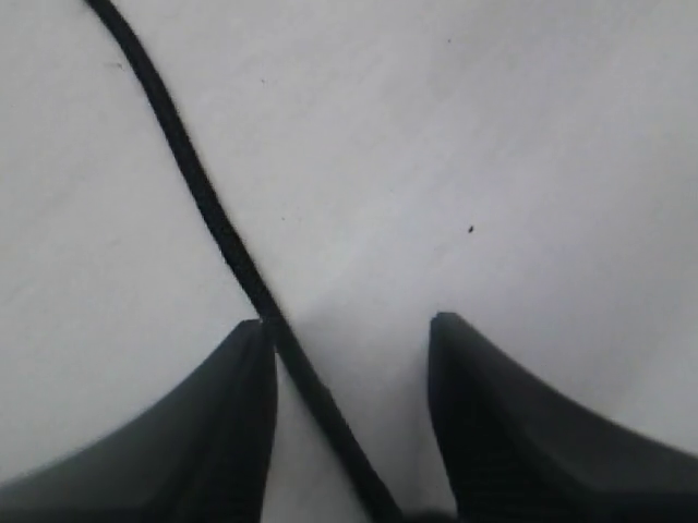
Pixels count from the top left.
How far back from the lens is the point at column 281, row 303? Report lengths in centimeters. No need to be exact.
I'd say 15 cm.
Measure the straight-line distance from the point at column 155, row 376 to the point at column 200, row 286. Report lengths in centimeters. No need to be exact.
They're about 3 cm apart.
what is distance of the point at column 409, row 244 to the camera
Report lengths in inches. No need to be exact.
Its depth is about 6 in.
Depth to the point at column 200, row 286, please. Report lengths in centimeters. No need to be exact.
16 cm.
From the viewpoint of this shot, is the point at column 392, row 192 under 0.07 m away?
No
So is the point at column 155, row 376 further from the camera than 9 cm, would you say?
Yes
